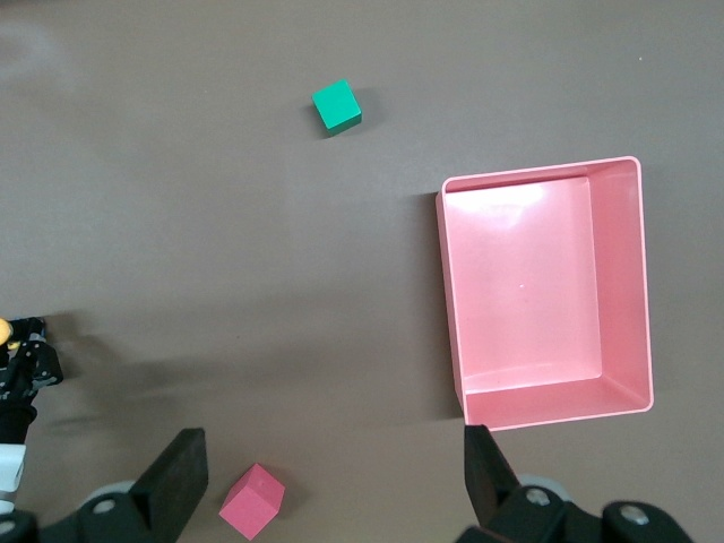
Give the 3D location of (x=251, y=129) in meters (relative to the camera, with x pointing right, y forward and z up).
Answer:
(-0.157, 0.606, 0.200)

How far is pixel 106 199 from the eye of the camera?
2.018ft

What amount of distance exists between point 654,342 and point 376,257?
432 mm

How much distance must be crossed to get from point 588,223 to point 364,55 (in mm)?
395

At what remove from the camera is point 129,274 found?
24.69 inches

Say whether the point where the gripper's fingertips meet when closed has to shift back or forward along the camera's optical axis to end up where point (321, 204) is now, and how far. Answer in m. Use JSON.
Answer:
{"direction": "forward", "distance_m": 0.455}

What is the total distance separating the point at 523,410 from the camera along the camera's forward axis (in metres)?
0.591

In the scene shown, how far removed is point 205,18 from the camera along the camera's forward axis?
589mm

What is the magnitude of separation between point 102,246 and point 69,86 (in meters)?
0.222

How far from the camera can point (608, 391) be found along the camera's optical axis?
607 millimetres

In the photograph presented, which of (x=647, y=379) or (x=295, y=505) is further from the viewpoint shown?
(x=295, y=505)

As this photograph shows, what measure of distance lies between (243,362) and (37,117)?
446mm

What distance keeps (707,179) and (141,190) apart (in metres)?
0.803

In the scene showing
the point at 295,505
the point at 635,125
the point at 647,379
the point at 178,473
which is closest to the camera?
the point at 178,473

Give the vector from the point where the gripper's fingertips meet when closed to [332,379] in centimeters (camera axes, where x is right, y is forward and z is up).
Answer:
(-3.8, 48.4, -9.7)

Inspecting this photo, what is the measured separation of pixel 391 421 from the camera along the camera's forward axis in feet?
2.149

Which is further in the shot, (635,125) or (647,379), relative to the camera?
(635,125)

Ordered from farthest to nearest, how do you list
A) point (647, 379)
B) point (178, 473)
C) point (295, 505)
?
point (295, 505), point (647, 379), point (178, 473)

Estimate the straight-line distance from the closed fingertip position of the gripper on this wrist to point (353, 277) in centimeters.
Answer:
47.0

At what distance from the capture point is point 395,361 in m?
0.645

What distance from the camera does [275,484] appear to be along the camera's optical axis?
65.1 centimetres

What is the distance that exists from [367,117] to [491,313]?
1.091 feet

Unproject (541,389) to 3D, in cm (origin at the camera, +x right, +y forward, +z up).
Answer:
(25.8, 63.8, -17.0)

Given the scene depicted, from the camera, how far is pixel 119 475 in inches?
26.03

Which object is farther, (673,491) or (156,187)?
(673,491)

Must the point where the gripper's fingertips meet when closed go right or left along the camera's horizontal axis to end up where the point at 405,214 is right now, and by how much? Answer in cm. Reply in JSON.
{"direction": "right", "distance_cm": 6.9}

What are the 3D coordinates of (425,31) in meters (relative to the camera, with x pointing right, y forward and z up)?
(0.083, 0.593, 0.331)
